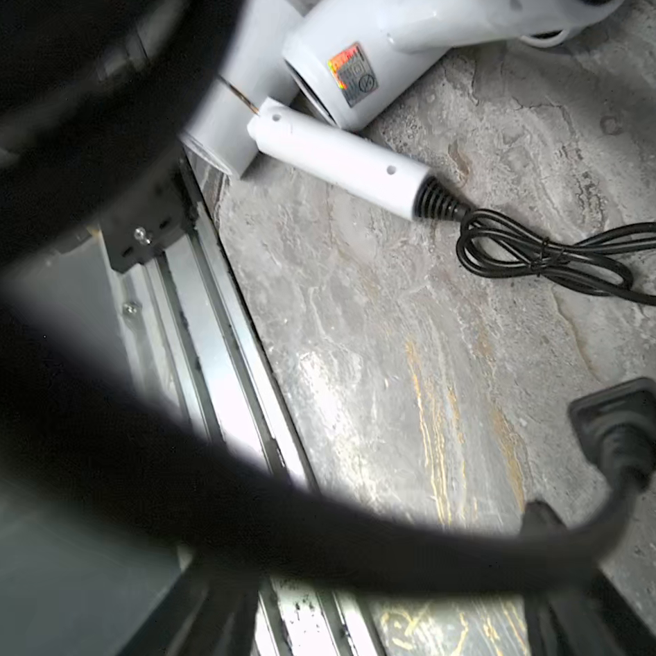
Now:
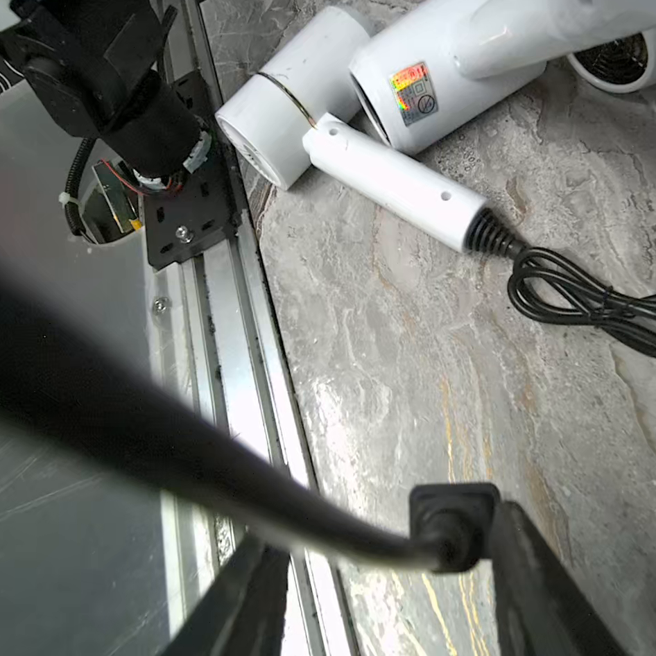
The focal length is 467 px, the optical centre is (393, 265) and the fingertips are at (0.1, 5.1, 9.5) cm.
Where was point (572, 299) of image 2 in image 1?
[515, 253]
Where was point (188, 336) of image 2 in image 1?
[163, 334]
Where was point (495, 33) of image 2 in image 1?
[426, 14]
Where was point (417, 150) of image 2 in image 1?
[361, 126]
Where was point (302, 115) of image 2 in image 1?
[242, 102]
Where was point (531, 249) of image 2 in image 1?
[475, 210]
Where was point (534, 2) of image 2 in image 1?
out of view
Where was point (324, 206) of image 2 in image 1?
[277, 190]
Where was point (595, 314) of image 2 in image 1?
[535, 264]
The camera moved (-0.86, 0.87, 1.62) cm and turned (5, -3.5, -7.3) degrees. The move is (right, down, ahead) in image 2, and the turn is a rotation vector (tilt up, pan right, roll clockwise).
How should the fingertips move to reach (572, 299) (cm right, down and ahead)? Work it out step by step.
In image 1: (515, 253)
Lens distortion: small
Corrected for the turn = (515, 253) rotated by (-5, 3.5, 7.3) degrees = (544, 312)
Disparity in x = 544 - 572 = -28 px
Pixels from centre = 544 - 393 = 151 px
Depth = (focal length · move right - pixels from centre · move ahead) / disparity = (467 · (-0.86) - 151 · 1.62) / (-28) = (-401.62 - 244.62) / (-28) = -646.24 / (-28) = 23.1 cm
Right of the camera = (x - centre x) · depth / focal length = (572 - 393) · 23.1 / 467 = 8.9 cm
Down from the camera = (y - centre y) · depth / focal length = (299 - 265) · 23.1 / 467 = 1.7 cm
From the fingertips = (right, down, depth) - fingertips = (8.9, 1.7, 23.1) - (0.1, 5.1, 9.5) = (8.8, -3.4, 13.6) cm
Between the fingers? no
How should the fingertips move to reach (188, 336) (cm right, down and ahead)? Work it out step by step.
In image 1: (163, 334)
Lens distortion: small, but non-square pixels can throw off triangulation
Depth by eye ≈ 31.1 cm
Right of the camera ≈ -13.6 cm
Down from the camera ≈ 4.4 cm
From the fingertips = (right, down, depth) - fingertips = (-13.6, 4.4, 31.1) - (0.1, 5.1, 9.5) = (-13.7, -0.7, 21.6) cm
Between the fingers? no
